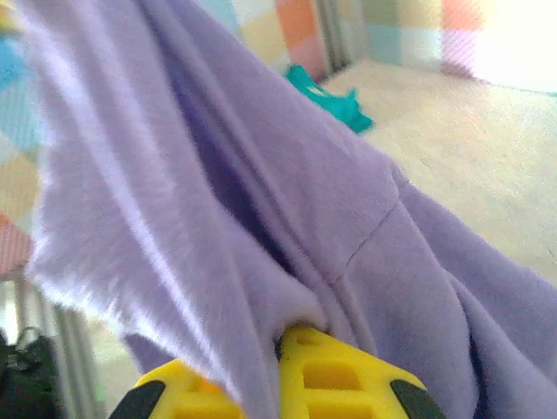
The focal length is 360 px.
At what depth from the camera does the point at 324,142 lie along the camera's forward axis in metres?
0.093

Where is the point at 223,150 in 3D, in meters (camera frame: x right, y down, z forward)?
(-0.013, -0.014, 0.084)

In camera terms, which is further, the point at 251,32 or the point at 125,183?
the point at 251,32

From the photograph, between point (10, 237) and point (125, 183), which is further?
point (10, 237)

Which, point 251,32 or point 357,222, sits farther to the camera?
point 251,32

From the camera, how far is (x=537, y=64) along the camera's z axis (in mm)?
506

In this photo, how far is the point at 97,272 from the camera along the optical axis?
0.203 ft

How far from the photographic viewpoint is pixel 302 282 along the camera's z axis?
0.086 meters

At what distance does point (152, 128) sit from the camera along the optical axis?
0.063 metres

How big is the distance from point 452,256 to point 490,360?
3.6 centimetres

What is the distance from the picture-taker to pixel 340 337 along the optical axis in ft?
0.286

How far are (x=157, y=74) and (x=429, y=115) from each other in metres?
0.571

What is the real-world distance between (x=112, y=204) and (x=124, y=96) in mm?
20

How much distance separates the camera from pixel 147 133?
2.47 inches

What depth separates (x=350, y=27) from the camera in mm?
746

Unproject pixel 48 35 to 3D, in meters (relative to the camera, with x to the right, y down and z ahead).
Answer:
(-0.044, -0.033, 0.066)

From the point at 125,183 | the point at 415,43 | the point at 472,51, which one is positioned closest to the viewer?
the point at 125,183

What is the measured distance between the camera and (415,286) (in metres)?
0.100

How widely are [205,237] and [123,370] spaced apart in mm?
412

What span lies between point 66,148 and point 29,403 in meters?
0.429

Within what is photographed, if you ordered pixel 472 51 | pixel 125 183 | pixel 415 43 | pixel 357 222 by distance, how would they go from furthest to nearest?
1. pixel 415 43
2. pixel 472 51
3. pixel 357 222
4. pixel 125 183

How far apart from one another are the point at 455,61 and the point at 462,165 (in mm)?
244

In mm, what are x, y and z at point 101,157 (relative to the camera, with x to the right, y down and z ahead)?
(-32, -9, 63)
